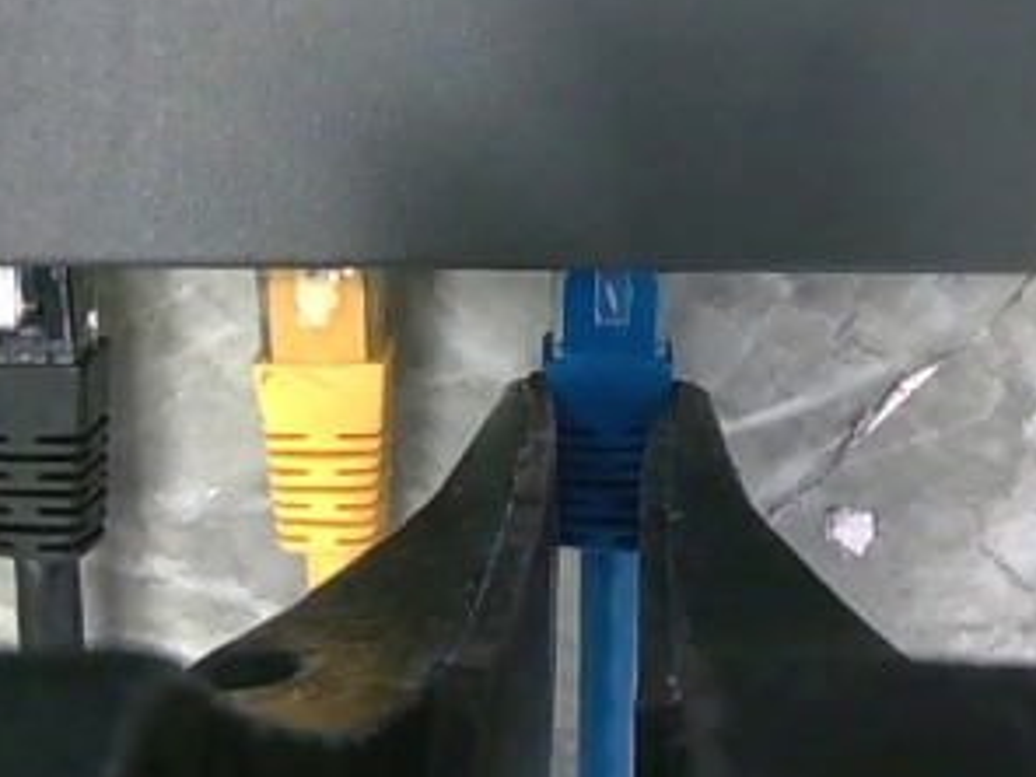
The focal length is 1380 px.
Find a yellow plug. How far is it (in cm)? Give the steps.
Pixel: (323, 358)
Edges: (264, 428), (386, 428)
Apparent span = 386 - 264 = 122 px
Real span ≈ 1.2 cm
Depth = focal length * real span / apparent span = 1380 * 1.2 / 122 = 13.6 cm
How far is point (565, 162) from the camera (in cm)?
12.3
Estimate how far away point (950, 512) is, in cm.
16.4
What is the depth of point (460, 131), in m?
0.122
